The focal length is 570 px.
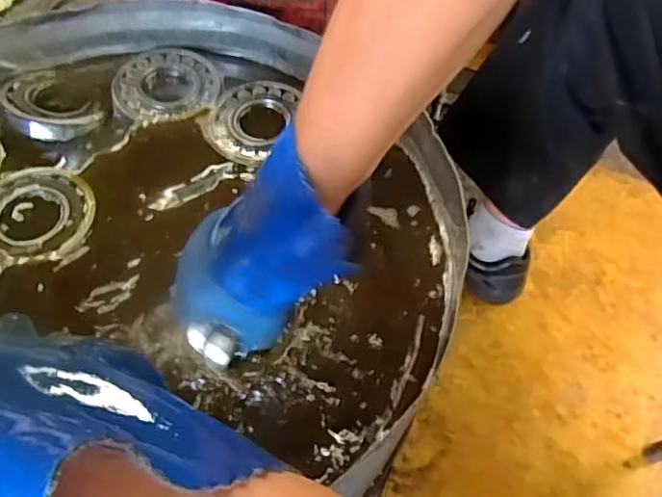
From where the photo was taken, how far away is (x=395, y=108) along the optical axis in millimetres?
325

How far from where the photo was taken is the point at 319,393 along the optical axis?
1.503 ft

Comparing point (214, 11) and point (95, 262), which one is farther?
point (214, 11)

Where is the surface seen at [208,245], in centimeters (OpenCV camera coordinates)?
(-8.7, -0.2, 40.5)

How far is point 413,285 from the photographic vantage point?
1.711 feet

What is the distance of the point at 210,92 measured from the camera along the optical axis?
2.139ft

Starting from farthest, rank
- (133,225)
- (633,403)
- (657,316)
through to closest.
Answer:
(657,316) > (633,403) > (133,225)

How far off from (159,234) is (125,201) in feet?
0.187

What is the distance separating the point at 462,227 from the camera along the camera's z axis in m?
0.544

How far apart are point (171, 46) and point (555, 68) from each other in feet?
1.462

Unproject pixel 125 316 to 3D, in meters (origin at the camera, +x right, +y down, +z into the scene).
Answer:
(-0.174, 0.058, 0.485)

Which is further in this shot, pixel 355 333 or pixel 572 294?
pixel 572 294

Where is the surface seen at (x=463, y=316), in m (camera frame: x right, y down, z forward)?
(0.207, 0.106, 0.895)

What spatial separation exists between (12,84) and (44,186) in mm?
163

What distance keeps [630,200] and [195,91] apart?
0.808 metres

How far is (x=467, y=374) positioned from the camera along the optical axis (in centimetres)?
83.1

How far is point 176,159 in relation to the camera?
595 millimetres

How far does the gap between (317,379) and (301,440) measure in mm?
51

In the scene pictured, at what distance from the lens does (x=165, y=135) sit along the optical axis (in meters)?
0.608

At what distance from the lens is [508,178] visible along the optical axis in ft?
2.409

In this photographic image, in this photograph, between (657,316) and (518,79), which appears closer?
(518,79)

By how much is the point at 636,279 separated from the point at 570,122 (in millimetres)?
438

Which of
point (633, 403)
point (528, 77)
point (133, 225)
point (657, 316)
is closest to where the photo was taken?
point (133, 225)
